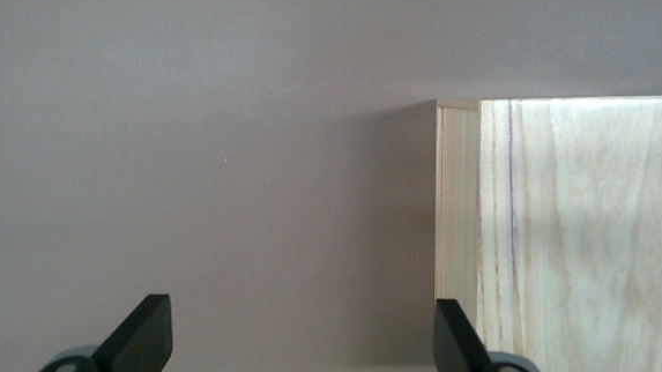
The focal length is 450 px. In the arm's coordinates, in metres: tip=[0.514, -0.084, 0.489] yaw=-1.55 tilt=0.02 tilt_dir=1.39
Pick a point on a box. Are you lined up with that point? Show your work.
Box: at (571, 243)
Where the gripper would land: (333, 169)
Offset right in the image ~ 0.244 m
Offset up in the image ~ -0.055 m
Image right, in the arm's axes = (cos(yaw), sin(yaw)) = (cos(-1.55), sin(-1.55)) = (0.021, -1.000)
Image up, in the arm's axes = (-sin(yaw), cos(yaw)) = (1.000, 0.021)
Move = offset right * image right + offset up * image up = 0.244 * (0.021, -1.000) + (-0.055) * (1.000, 0.021) = (-0.050, -0.245) m
Target = tip + move = (0.514, -0.084) + (-0.050, -0.245) = (0.464, -0.329) m
Distance to move = sqrt((-0.050)**2 + (-0.245)**2) = 0.250 m
Lined up (within 0.02 m)? 0.250 >= 0.02, so no
